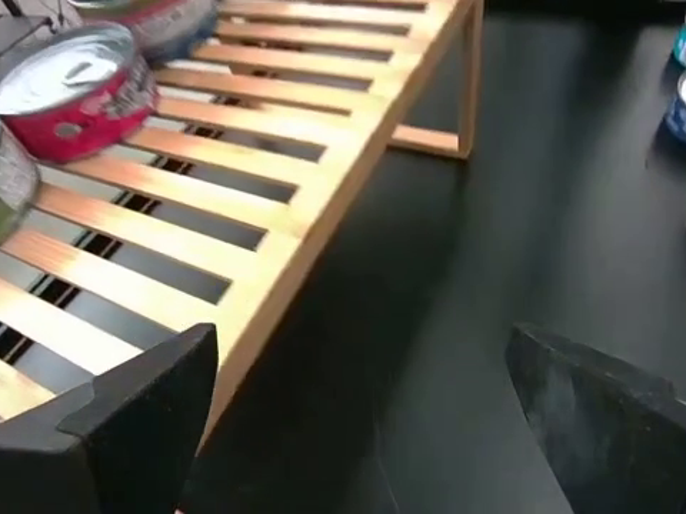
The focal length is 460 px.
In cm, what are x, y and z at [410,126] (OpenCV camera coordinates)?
(6.8, -13.3, 47.5)

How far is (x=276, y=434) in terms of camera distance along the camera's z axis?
0.31 metres

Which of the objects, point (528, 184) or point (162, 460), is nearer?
point (162, 460)

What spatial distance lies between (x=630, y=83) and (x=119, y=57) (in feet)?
1.51

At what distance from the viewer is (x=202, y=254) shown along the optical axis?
187 millimetres

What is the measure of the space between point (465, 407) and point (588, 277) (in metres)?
0.14

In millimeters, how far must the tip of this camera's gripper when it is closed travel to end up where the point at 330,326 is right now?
245

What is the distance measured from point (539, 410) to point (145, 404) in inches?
2.96

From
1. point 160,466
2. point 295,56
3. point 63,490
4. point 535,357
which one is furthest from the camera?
point 295,56

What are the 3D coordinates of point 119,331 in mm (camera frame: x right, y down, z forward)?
(-188, 63, 379)

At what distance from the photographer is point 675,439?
0.06 m

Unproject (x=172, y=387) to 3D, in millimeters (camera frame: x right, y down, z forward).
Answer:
(-30, 23, 80)

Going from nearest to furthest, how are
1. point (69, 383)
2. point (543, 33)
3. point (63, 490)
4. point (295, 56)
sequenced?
point (63, 490) < point (295, 56) < point (69, 383) < point (543, 33)

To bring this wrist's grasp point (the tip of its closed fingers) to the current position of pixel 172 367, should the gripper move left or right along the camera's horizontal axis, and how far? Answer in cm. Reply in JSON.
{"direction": "left", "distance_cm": 3.5}

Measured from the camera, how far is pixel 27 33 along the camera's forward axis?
2665 mm

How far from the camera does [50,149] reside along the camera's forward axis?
23.1cm

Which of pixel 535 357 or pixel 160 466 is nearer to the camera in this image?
pixel 160 466

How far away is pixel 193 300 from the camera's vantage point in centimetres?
17.5

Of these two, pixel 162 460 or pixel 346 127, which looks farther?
pixel 346 127

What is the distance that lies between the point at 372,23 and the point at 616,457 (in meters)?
0.27

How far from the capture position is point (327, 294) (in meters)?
0.37

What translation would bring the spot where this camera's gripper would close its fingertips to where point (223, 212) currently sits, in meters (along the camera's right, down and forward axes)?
(-0.057, -0.040, 0.089)

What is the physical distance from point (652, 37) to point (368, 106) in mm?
435

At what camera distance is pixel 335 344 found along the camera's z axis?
34.2 cm

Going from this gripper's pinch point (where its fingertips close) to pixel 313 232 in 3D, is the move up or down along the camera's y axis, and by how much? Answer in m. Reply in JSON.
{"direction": "up", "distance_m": 0.030}

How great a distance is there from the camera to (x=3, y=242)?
210 millimetres

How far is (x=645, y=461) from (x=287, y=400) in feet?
0.91
